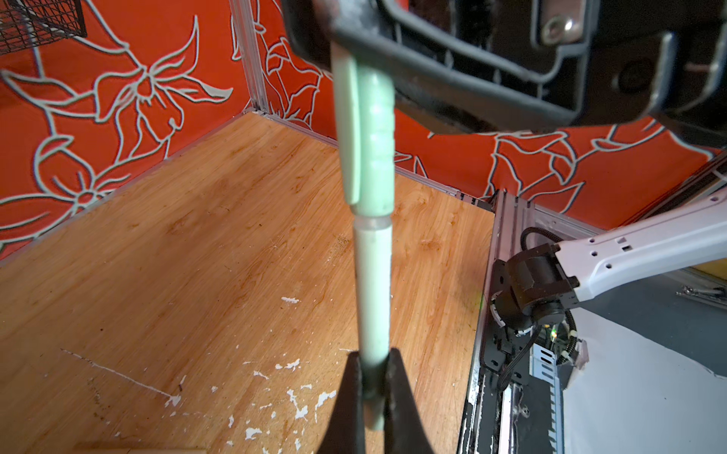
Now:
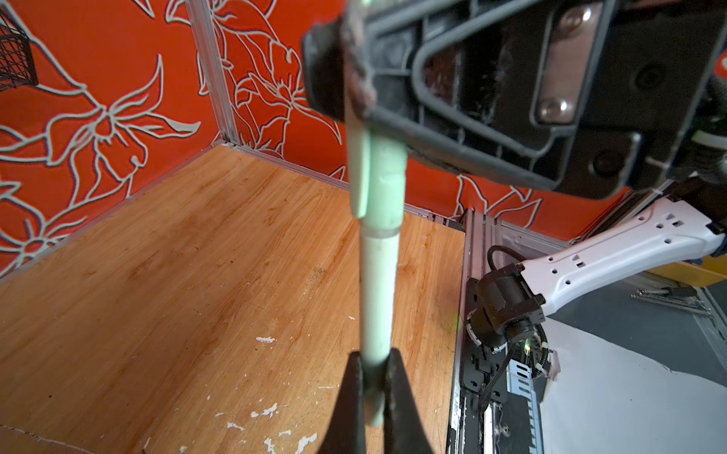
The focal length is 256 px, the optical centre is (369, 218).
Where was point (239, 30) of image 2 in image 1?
out of view
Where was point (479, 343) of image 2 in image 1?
[503, 324]
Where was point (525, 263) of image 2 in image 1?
[561, 244]
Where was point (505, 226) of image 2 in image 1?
[539, 210]
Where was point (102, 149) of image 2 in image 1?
[143, 109]
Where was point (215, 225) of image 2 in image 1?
[245, 189]
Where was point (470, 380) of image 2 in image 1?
[490, 359]
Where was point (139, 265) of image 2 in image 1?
[176, 221]
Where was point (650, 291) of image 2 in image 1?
[700, 290]
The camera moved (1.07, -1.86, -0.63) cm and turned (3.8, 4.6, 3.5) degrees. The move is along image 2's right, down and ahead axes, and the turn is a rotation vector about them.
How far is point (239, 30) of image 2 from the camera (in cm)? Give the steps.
In image 1: out of view, so can't triangulate
Depth ≈ 59.2 cm
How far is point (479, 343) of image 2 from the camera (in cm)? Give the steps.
In image 1: (503, 324)
Lens distortion: small, but non-square pixels can throw off triangulation
Depth ≈ 43.0 cm
